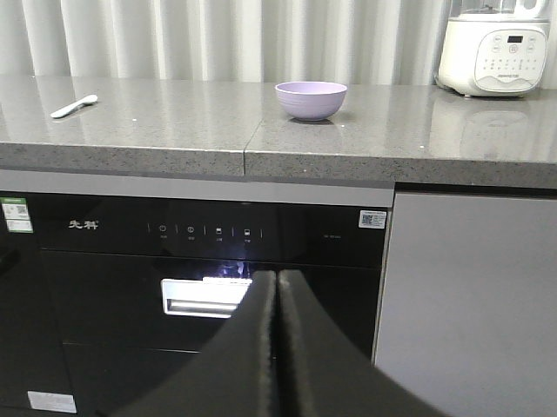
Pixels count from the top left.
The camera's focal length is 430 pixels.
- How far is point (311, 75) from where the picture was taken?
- Maybe 1230mm.
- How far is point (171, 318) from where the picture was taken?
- Maybe 798mm.
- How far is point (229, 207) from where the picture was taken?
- Maybe 695mm.
